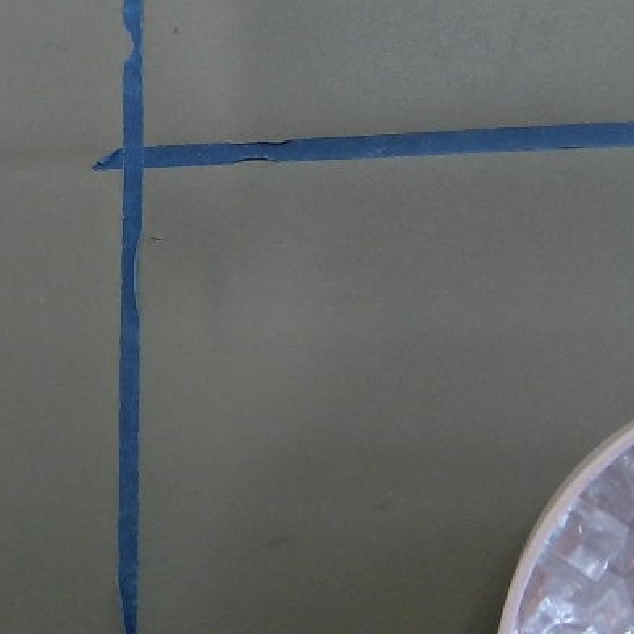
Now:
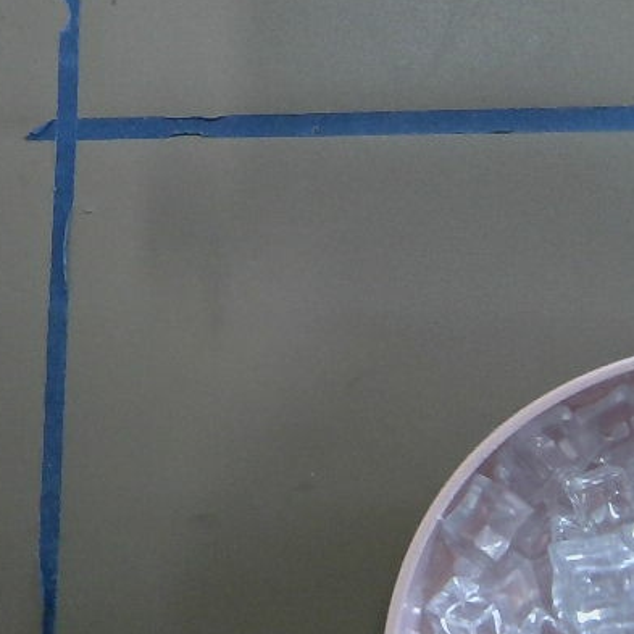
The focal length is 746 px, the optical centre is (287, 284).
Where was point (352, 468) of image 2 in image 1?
[430, 488]
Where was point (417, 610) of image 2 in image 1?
[516, 632]
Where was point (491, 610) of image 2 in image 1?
[590, 632]
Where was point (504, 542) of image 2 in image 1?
[600, 563]
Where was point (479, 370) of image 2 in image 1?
[557, 386]
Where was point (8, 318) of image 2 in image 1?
[81, 346]
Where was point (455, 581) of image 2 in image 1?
[547, 601]
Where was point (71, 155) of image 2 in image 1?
[138, 183]
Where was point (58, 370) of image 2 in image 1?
[132, 396]
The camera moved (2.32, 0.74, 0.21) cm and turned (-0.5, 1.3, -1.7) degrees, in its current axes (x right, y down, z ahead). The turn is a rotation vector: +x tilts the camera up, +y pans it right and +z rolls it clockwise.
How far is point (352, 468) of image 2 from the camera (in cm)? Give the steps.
Match in image 1: (430, 488)
Lens distortion: small
With the camera's turn undone = (430, 488) rotated by (0.5, -1.3, 1.7) degrees = (406, 484)
Disparity in x = 406 - 352 = 54 px
Pixels from centre = 406 - 287 = 119 px
Depth = (focal length · move right - pixels from centre · move ahead) / disparity = (746 · 2.32 - 119 · 0.21) / 54 = (1730.72 - 24.99) / 54 = 1705.73 / 54 = 31.6 cm
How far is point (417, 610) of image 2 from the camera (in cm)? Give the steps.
Match in image 1: (516, 632)
Lens distortion: small
With the camera's turn undone = (516, 632) rotated by (0.5, -1.3, 1.7) degrees = (487, 628)
Disparity in x = 487 - 417 = 70 px
Pixels from centre = 487 - 287 = 200 px
Depth = (focal length · move right - pixels from centre · move ahead) / disparity = (746 · 2.32 - 200 · 0.21) / 70 = (1730.72 - 42) / 70 = 1688.72 / 70 = 24.1 cm
